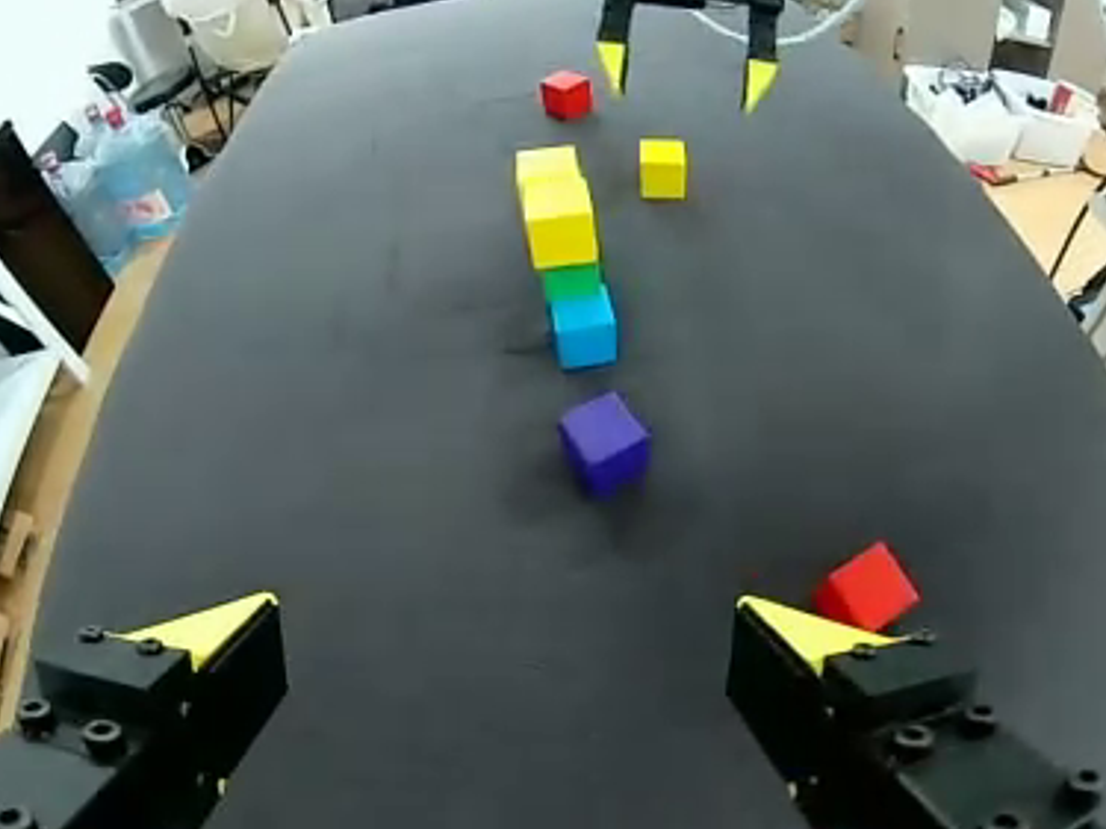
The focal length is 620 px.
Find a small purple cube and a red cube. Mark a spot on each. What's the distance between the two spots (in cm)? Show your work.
Small purple cube: pixel (609, 446), depth ≈ 26.4 cm
Red cube: pixel (865, 594), depth ≈ 20.3 cm
Difference across the image ≈ 11.1 cm
Depth difference = 26.4 − 20.3 = 6.1 cm
Total distance = √(difference across the image² + depth difference²) = √(11.1² + 6.1²) = 12.7 cm
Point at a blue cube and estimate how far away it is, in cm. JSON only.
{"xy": [582, 320], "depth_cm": 30.9}
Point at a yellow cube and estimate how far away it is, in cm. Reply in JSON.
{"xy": [555, 205], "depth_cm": 27.6}
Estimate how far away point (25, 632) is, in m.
1.052
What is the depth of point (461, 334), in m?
0.358
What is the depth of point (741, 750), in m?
0.200
